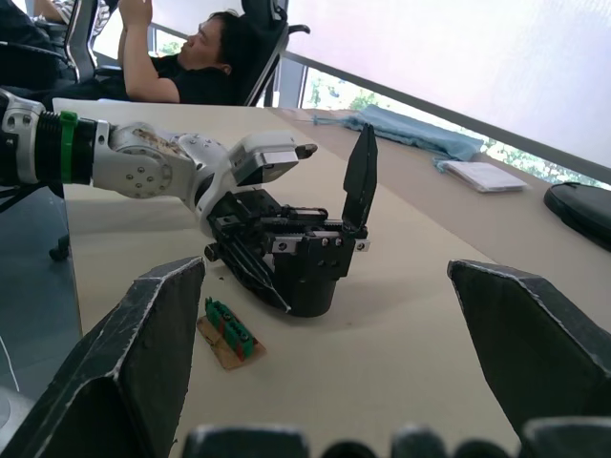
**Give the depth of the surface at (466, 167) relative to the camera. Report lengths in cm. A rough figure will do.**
66 centimetres

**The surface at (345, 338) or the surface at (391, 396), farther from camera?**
The surface at (345, 338)

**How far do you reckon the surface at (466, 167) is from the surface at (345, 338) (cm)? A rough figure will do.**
49 centimetres

